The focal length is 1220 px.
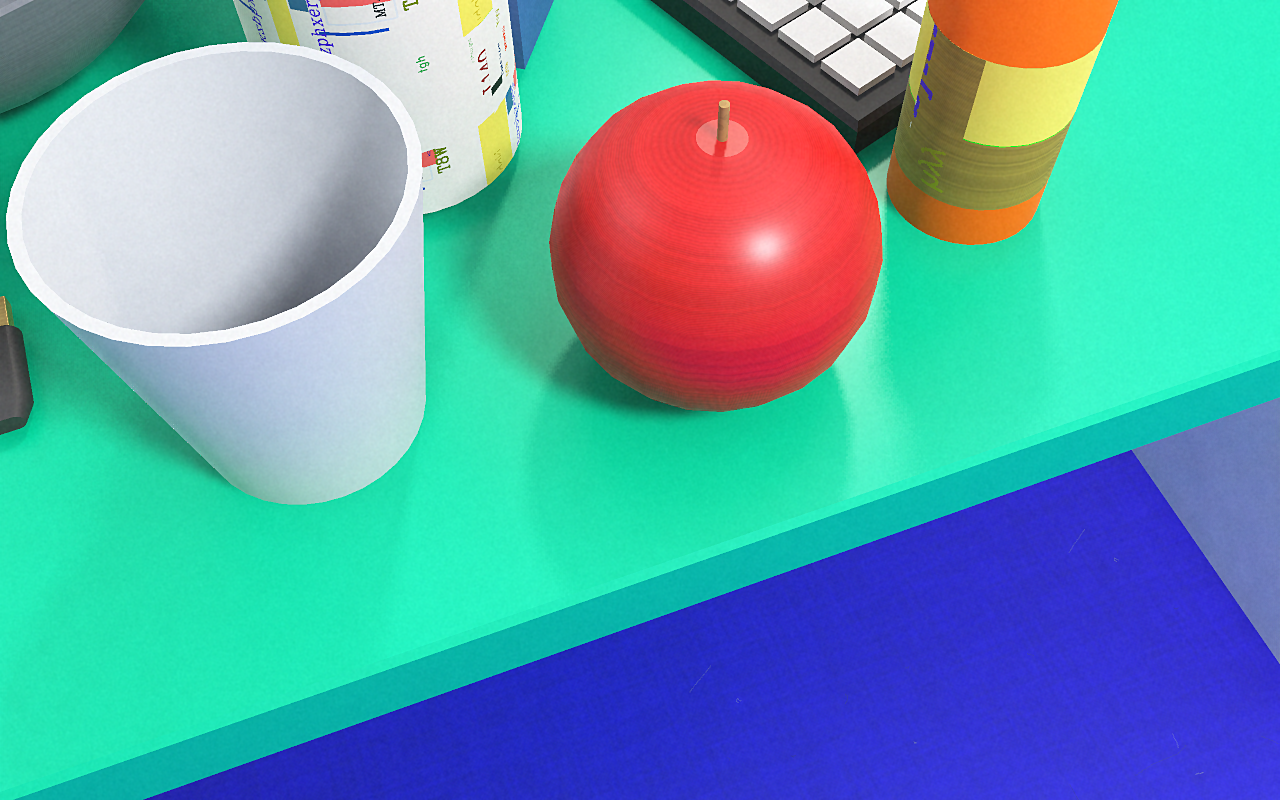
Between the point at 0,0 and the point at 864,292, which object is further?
the point at 0,0

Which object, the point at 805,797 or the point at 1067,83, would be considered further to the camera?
the point at 805,797

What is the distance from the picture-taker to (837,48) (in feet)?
1.25

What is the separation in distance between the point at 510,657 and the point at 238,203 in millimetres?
133

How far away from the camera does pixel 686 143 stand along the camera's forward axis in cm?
27.4

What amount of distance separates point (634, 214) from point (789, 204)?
1.35 inches

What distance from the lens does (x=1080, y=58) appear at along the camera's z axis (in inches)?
11.88

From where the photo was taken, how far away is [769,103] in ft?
0.93

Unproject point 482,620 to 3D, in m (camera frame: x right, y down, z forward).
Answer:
(-0.038, 0.053, 0.293)

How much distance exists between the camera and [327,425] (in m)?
0.28

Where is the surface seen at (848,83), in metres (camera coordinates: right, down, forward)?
(0.063, -0.096, 0.370)

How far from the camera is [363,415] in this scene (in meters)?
0.28

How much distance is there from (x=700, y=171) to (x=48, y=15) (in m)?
0.19

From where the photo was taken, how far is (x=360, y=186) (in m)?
0.30

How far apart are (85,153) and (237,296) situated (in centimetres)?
6.2

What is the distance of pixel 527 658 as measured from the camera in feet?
1.03

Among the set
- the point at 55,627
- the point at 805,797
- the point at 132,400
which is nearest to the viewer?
the point at 55,627

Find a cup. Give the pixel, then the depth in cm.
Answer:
(237, 240), 31.2 cm
